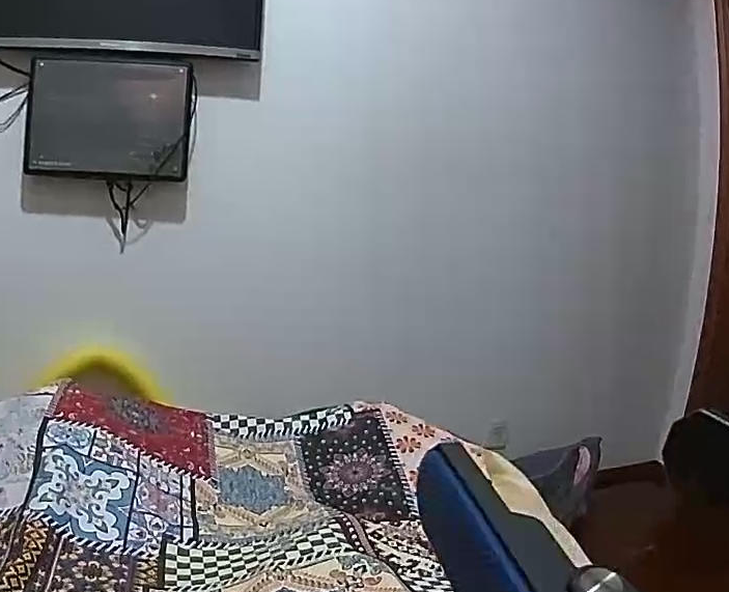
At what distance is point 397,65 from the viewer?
5.466ft

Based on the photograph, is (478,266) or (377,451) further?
(478,266)

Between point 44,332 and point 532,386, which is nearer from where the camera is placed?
point 44,332

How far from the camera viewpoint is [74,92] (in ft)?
4.324

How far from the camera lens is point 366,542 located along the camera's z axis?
0.677 meters

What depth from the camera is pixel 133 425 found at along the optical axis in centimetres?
86.4

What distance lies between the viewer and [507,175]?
6.036ft

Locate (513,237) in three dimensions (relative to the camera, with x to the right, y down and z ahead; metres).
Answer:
(0.454, -0.168, 1.881)

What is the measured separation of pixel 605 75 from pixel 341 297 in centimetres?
115.6

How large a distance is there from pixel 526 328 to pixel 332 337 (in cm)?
63.8

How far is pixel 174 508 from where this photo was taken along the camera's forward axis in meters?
0.735

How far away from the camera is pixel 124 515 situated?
0.672m

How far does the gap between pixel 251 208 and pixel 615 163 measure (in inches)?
48.23

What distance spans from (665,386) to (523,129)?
115.5 centimetres

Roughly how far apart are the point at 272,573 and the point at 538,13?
5.863 feet

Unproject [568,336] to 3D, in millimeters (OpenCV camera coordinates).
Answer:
(679, 131, 2025)

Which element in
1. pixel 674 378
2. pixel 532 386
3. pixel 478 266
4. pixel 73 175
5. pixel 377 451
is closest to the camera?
pixel 377 451

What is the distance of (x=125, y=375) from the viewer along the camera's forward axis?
1.548 m

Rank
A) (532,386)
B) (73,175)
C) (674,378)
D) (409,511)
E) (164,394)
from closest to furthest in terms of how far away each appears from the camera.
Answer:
(409,511) < (73,175) < (164,394) < (532,386) < (674,378)

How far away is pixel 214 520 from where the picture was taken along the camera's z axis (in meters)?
0.752

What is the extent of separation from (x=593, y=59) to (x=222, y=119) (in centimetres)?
123.2

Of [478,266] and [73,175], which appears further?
[478,266]

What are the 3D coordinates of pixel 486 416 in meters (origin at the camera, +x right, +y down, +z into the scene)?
(0.396, 0.371, 1.968)
